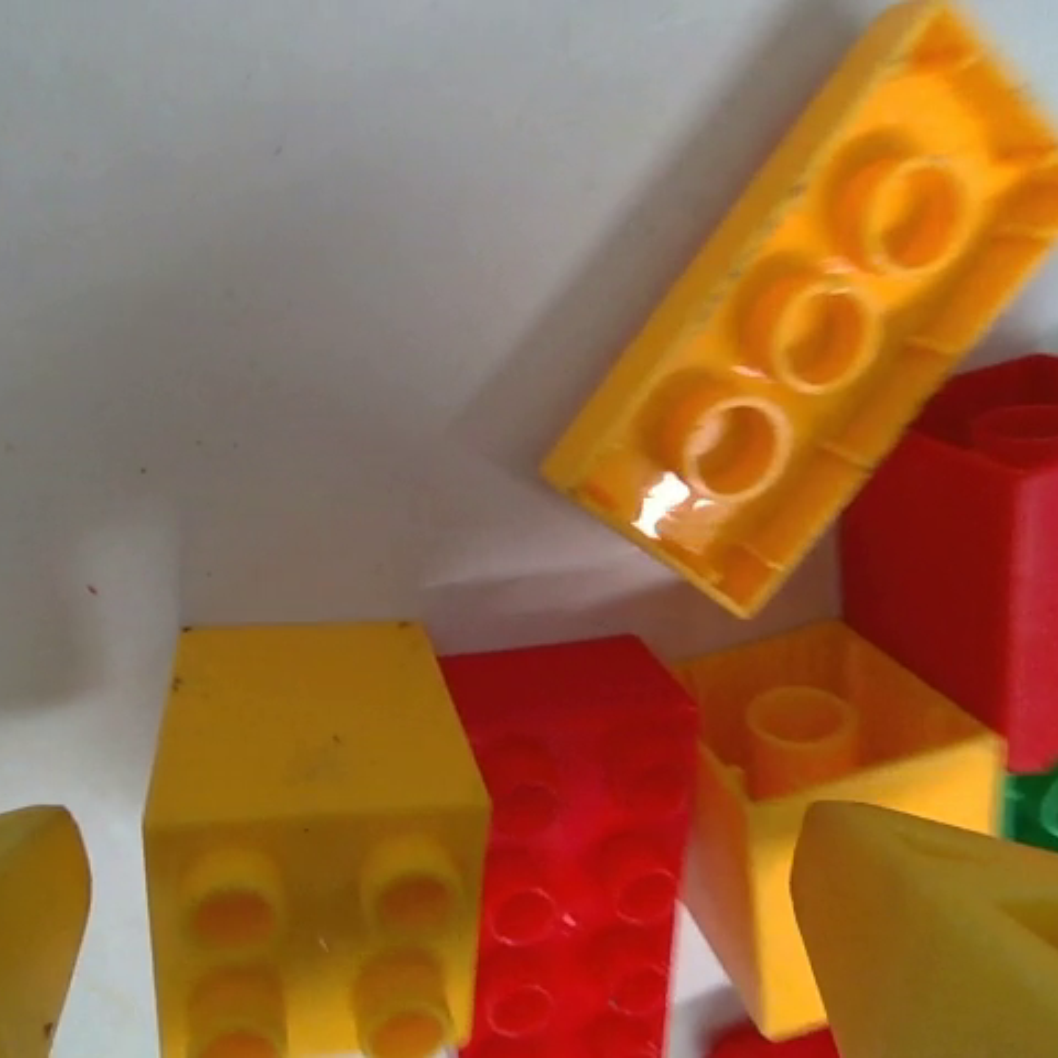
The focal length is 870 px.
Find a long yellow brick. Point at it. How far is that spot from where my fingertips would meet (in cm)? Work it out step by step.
Where the fingertips would meet: at (438, 850), depth ≈ 9.4 cm
Long yellow brick: at (843, 298), depth ≈ 9.7 cm
Forward = object depth - fingertip depth = 9.7 - 9.4 = 0.3 cm
Right of the fingertips ≈ 4.6 cm
Down from the fingertips ≈ -6.1 cm
Total distance = √(forward² + right² + down²) = √(0.3² + 4.6² + (-6.1)²) = 7.6 cm
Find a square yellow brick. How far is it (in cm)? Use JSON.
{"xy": [314, 827], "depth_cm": 7.7}
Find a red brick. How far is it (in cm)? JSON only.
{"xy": [567, 849], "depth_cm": 10.7}
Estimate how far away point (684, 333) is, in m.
0.09
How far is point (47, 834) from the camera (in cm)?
8.6
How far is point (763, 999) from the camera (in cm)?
10.8
